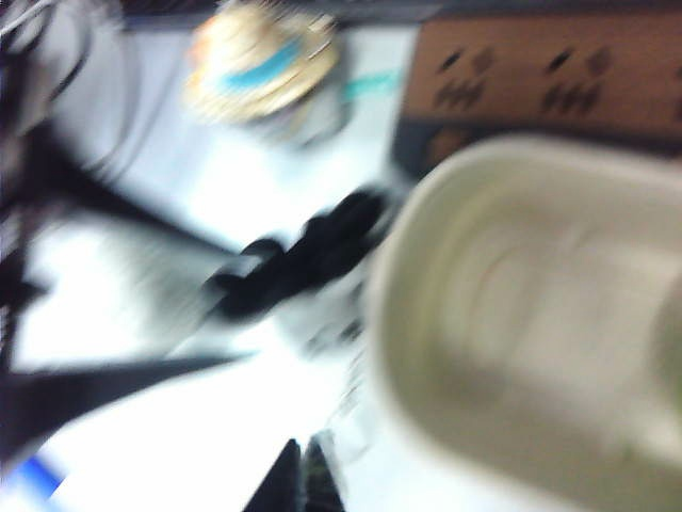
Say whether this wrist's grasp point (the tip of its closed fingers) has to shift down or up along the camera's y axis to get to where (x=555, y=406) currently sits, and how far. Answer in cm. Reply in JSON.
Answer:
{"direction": "down", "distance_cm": 2.2}

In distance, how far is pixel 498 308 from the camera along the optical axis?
7.92 inches

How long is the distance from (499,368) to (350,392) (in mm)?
79

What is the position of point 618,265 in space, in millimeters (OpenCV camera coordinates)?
(105, 4, 189)

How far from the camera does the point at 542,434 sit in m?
0.18

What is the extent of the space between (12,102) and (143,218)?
0.06m

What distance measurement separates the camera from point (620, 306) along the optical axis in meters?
0.19

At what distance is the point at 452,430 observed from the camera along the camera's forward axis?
16.9cm

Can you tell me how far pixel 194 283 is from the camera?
0.889 ft

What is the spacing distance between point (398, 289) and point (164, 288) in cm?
13.8

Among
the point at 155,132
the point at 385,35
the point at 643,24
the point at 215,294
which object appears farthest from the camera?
the point at 155,132

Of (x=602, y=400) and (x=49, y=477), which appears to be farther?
(x=49, y=477)

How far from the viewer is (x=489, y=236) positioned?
0.20 metres

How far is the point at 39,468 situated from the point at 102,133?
241 mm

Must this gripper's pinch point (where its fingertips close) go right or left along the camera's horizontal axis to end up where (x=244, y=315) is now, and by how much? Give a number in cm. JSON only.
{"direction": "left", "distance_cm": 3.2}

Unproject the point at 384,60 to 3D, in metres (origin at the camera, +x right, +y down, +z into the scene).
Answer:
(0.019, -0.100, 0.250)

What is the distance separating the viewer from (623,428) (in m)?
0.18

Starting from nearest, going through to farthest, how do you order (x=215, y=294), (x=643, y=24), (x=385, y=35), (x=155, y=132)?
(x=643, y=24) < (x=215, y=294) < (x=385, y=35) < (x=155, y=132)

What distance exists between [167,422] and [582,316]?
9.40 inches

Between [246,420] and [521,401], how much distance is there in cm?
15.0

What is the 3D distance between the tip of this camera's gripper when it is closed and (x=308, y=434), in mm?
167

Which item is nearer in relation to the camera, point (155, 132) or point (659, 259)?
point (659, 259)

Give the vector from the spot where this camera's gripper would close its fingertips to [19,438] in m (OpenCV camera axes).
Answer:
(-0.084, 0.015, 0.042)

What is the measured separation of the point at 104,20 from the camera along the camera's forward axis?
1.143 ft

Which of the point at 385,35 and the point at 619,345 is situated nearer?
the point at 619,345

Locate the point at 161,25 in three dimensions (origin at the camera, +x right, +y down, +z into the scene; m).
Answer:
(-0.118, -0.146, 0.310)

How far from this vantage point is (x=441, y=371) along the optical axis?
0.20m
